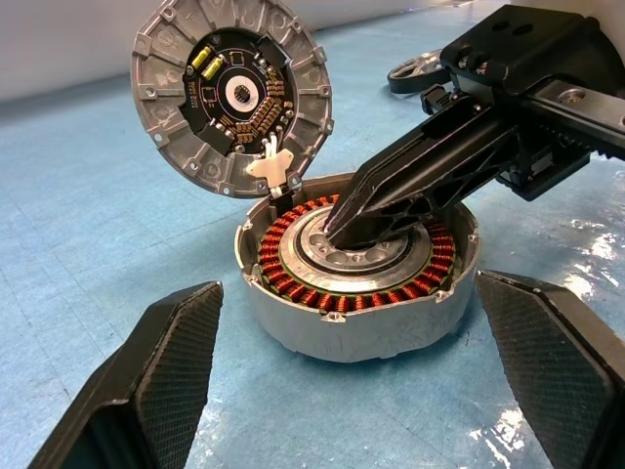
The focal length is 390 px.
In terms of depth, which comes first from the camera: the white connector near <271, 168> or the point at <544, 153>?
the point at <544, 153>
Distance between the white connector near <271, 168> and the point at <20, 187> please
0.214 metres
Give the depth of the point at <549, 339> relative to the camera.
0.072 metres
What's the camera's distance to the point at <530, 273>?
0.171 metres
Work out how far the point at <42, 154> is from the camera's viewpoint.
0.320 metres
What's the range from the camera to the point at <25, 279>?
0.193 metres
What's the spatial distance between the point at <146, 194> and the point at <25, 279>?
0.086 metres
What is the depth value of the point at <146, 194>?
0.253 metres
